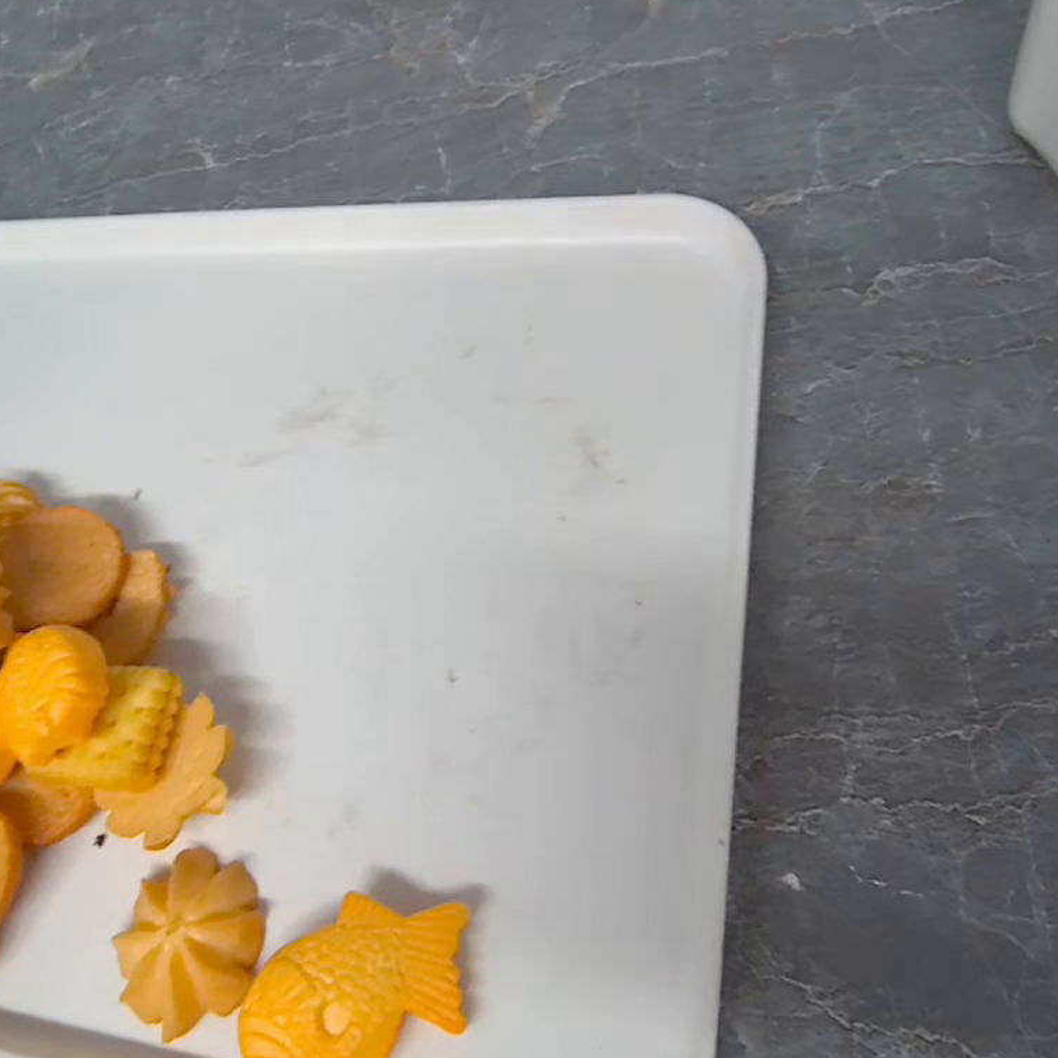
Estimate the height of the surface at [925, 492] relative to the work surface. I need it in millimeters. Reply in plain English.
The surface at [925, 492] is 0 millimeters above the work surface.
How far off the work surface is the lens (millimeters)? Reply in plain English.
The lens's height over the work surface is 252 millimeters.
